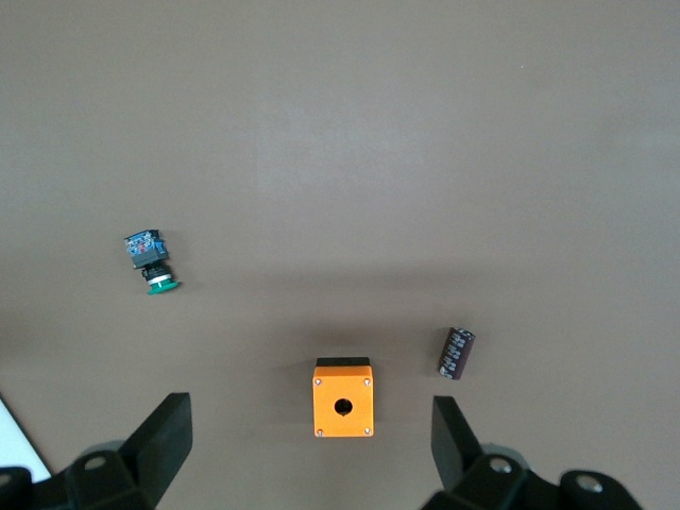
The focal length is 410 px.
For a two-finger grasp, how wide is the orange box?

71 mm.

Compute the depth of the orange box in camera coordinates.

496 mm.

